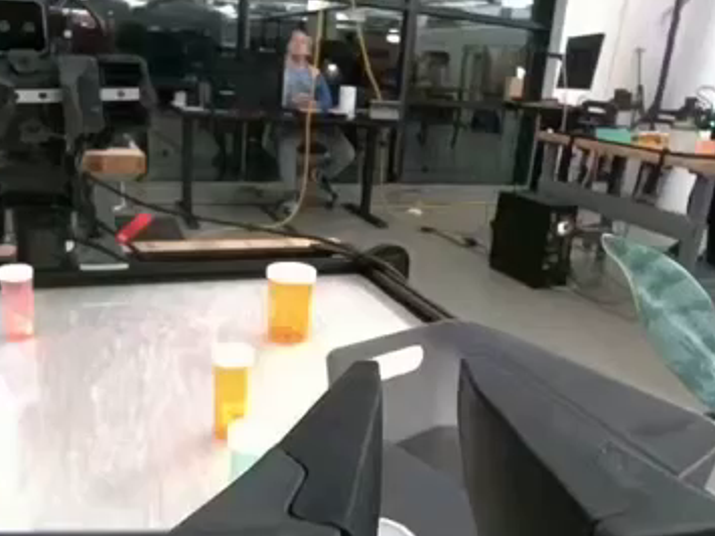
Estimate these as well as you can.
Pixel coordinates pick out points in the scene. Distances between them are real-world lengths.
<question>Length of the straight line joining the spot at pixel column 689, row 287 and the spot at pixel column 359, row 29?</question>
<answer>around 517.9 cm</answer>
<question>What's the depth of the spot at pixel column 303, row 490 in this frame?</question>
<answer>around 6.4 cm</answer>
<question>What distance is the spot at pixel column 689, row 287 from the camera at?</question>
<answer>around 16.2 cm</answer>
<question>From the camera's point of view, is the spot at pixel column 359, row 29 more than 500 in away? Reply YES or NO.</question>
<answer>NO</answer>
